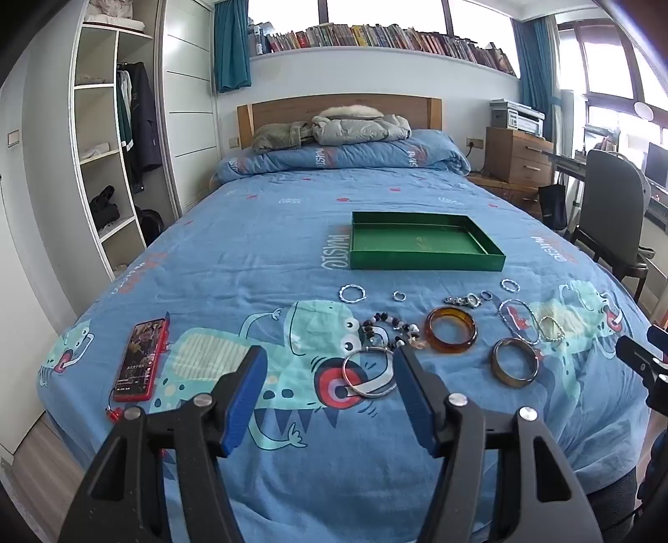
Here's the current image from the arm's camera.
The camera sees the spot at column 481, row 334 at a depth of 11.9in.
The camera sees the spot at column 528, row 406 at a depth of 8.0in.
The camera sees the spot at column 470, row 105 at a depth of 58.9in.
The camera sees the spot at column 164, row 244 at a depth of 26.1in.
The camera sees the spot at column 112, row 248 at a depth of 43.1in.
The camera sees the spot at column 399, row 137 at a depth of 52.6in.
